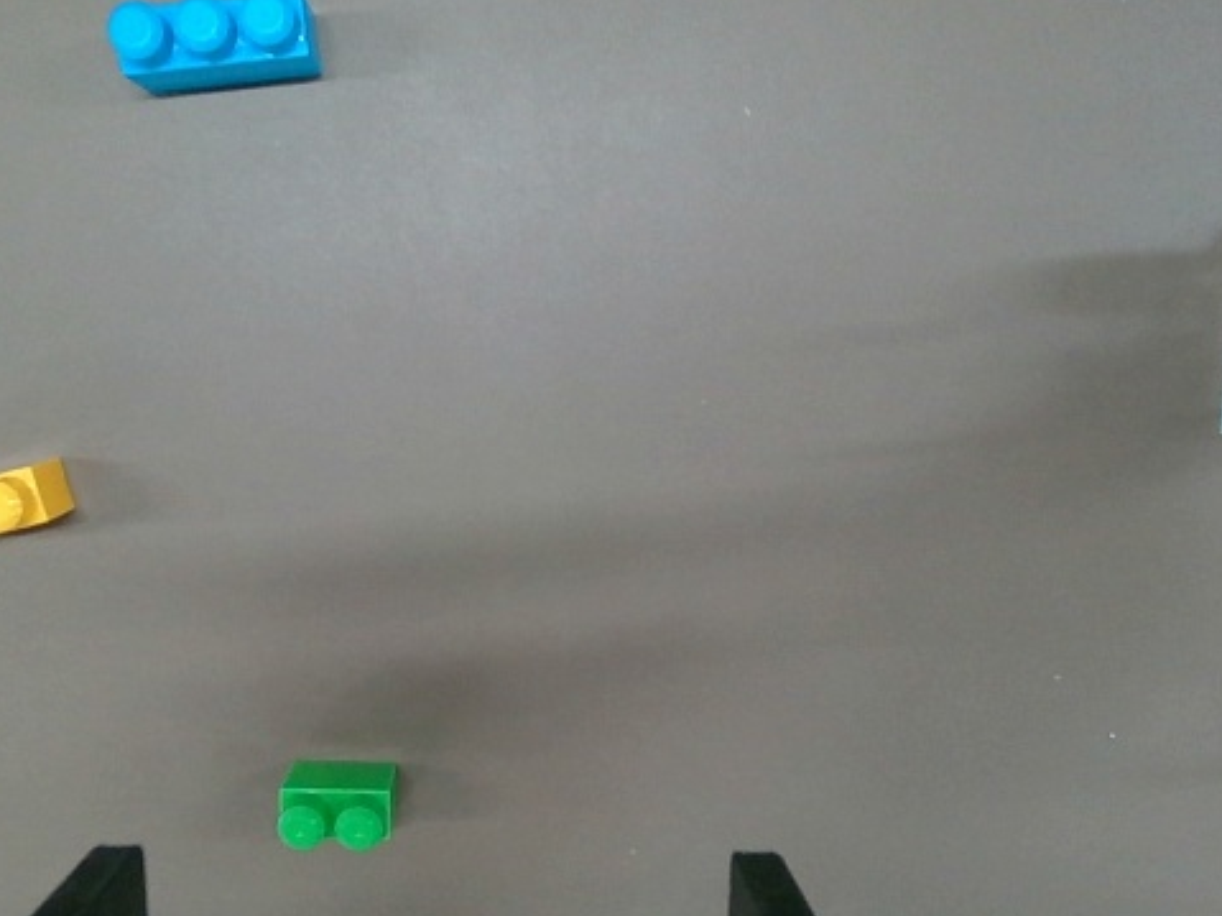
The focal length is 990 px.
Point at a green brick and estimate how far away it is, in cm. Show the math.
Location: (340, 799)
Edge pixels: (279, 803), (391, 807)
Apparent size = √((391 − 279)² + (807 − 803)²) = 112 px
Real size ≈ 6.3 cm
Distance from the camera = focal length × real size ÷ apparent size = 990 × 6.3 ÷ 112 = 55.7 cm
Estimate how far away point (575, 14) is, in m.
0.52
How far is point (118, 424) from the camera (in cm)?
55.6
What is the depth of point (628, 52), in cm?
52.5
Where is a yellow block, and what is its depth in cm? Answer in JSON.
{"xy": [24, 498], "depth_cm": 52.1}
